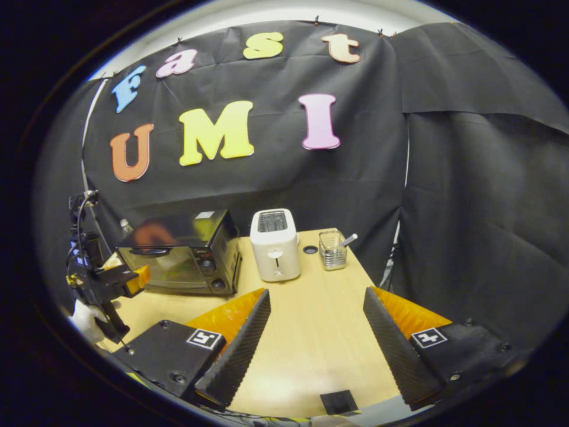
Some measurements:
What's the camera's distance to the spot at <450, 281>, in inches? 20.2
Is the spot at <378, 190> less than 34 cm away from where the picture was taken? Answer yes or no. No
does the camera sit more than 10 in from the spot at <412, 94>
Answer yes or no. Yes
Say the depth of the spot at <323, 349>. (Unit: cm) 29.5
